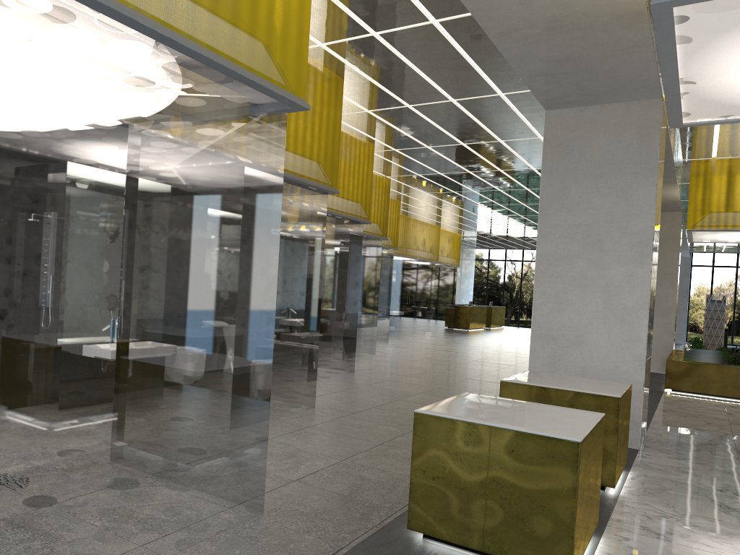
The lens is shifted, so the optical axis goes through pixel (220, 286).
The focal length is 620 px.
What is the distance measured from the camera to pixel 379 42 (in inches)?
365

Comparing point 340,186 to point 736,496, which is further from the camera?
point 340,186

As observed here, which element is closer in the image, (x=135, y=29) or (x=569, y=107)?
(x=135, y=29)

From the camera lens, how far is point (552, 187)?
10.2m

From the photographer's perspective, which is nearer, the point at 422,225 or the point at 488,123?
the point at 488,123

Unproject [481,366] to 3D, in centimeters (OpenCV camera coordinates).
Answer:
(818, 248, 1932)

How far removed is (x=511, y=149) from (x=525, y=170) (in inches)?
103

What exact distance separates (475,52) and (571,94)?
5.32ft

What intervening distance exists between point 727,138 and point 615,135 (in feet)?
19.4

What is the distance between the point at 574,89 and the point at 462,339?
75.0ft

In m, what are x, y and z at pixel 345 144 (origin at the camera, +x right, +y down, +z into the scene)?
(2.98, -3.37, 14.56)

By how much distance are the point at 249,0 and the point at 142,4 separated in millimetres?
1306

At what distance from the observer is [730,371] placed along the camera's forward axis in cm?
1511

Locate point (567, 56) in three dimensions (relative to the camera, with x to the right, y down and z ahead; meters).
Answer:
(4.50, -2.99, 7.97)

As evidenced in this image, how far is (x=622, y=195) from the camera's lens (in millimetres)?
9640

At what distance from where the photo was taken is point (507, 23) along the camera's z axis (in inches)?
281

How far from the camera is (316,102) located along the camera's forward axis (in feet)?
33.8

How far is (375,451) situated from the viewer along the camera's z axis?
8.36 m

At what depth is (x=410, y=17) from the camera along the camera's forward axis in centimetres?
836

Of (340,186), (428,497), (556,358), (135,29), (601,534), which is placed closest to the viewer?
(135,29)

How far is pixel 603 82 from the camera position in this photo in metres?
8.86

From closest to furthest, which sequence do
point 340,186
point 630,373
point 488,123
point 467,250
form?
point 630,373
point 488,123
point 340,186
point 467,250

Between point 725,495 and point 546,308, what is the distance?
365cm
